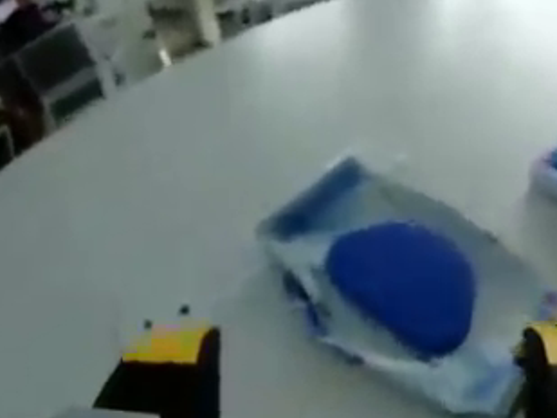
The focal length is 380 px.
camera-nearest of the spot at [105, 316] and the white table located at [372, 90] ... The spot at [105, 316].
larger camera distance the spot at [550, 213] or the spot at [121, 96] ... The spot at [121, 96].
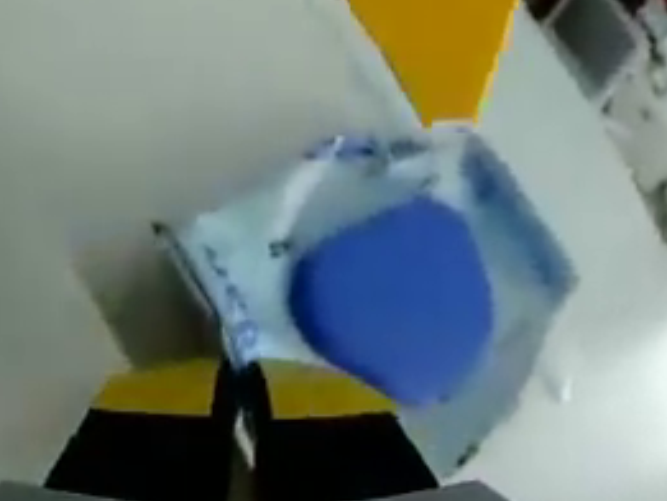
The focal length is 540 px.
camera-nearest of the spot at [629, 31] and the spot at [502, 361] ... The spot at [502, 361].
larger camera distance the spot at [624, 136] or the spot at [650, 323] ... The spot at [624, 136].
